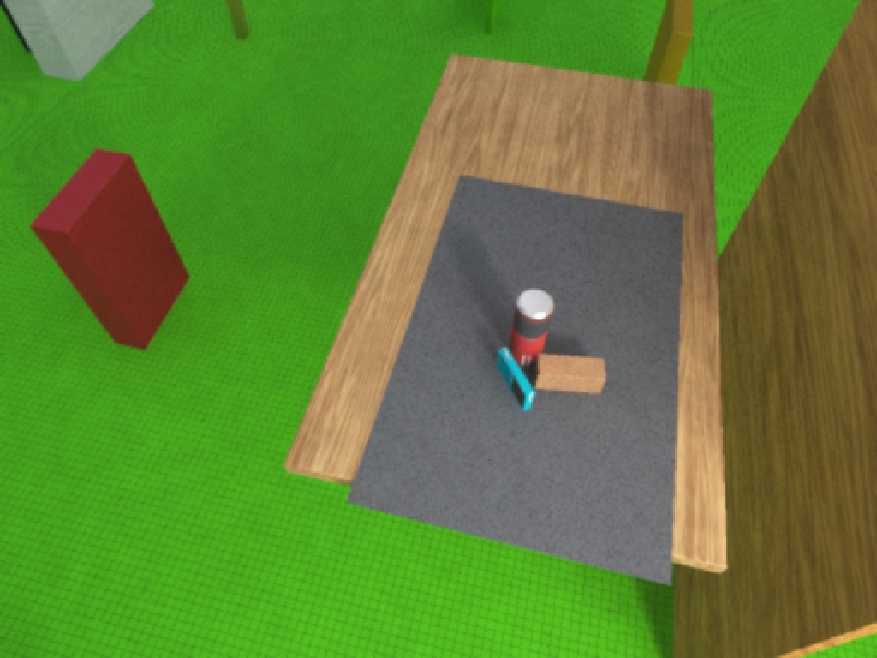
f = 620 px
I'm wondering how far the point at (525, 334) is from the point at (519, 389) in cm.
8.1
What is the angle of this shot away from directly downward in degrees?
36
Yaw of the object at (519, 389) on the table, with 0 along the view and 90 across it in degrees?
25
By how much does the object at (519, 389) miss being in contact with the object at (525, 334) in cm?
1.1
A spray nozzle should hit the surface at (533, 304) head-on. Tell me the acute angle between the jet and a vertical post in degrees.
2
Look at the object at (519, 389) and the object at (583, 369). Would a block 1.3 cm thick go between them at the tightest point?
yes
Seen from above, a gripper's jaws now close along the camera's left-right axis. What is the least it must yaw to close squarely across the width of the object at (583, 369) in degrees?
86
